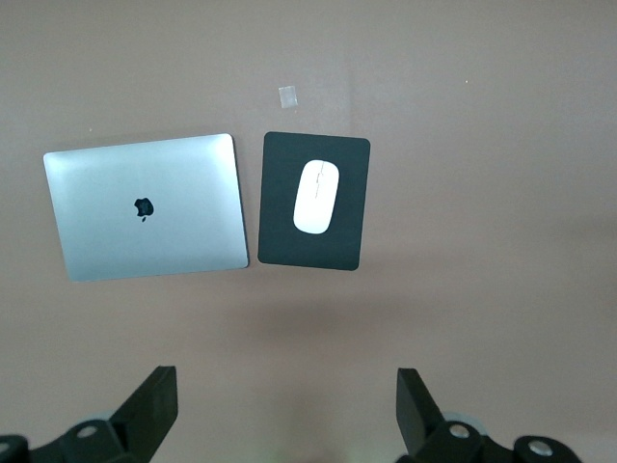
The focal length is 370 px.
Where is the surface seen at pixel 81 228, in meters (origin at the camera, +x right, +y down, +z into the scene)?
(-0.371, -0.012, 0.598)

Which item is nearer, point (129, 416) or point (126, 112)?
point (129, 416)

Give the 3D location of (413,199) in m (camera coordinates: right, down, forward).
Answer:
(0.158, -0.057, 0.579)

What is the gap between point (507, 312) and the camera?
0.605 m

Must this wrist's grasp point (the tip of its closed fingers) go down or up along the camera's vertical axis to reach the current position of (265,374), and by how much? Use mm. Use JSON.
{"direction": "down", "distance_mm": 177}

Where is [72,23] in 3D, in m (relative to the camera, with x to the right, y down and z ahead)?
(-0.356, -0.316, 0.552)

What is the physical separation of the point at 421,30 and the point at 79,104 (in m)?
0.528

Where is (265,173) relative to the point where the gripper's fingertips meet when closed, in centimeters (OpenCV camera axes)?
(-6.1, -15.9, 41.6)

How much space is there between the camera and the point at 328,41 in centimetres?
54.3

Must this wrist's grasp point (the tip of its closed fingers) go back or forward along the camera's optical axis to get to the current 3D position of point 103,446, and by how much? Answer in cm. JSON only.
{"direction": "back", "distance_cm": 6.5}

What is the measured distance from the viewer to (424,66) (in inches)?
21.40

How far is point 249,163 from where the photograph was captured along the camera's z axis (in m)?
0.580

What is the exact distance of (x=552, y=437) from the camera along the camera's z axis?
64.2 cm

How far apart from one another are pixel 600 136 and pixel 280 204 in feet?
1.608

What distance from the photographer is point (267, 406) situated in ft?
2.144

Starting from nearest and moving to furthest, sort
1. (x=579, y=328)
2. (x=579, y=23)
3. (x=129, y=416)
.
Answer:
(x=129, y=416)
(x=579, y=23)
(x=579, y=328)

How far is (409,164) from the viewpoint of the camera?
0.570 m

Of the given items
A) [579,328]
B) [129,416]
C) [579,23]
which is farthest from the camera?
[579,328]

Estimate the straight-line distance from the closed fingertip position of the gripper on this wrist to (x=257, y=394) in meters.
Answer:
0.537

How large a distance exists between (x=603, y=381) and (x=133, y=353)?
0.798 m

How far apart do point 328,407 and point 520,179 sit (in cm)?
48.8

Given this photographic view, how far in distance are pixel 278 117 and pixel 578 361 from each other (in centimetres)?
63.1

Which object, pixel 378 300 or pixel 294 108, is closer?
pixel 294 108

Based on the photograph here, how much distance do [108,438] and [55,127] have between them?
632mm

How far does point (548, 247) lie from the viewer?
583 millimetres

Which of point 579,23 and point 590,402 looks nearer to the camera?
point 579,23

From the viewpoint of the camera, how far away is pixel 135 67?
1.838ft
